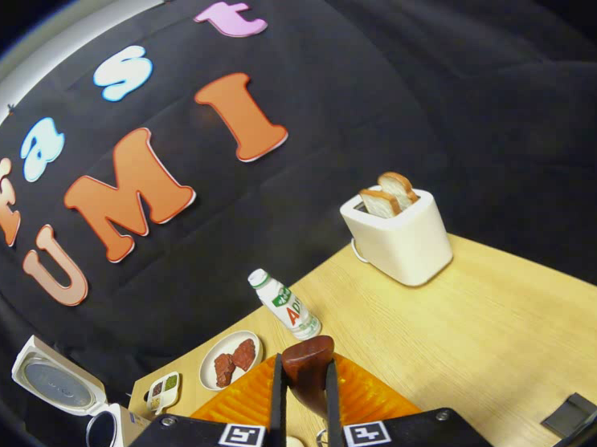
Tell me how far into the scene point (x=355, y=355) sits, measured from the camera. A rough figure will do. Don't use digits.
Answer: thirty-eight centimetres
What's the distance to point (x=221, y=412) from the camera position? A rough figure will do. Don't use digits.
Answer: seven centimetres
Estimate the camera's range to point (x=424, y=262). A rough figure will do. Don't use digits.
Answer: forty-one centimetres
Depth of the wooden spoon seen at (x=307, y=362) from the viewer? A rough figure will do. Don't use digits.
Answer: eleven centimetres
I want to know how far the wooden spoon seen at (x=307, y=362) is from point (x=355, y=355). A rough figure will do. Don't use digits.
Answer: thirty-three centimetres
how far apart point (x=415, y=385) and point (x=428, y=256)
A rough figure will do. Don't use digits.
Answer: twenty-five centimetres
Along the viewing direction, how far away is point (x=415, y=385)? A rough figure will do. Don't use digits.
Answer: twenty-six centimetres
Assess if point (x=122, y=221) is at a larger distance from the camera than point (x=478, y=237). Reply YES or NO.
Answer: NO
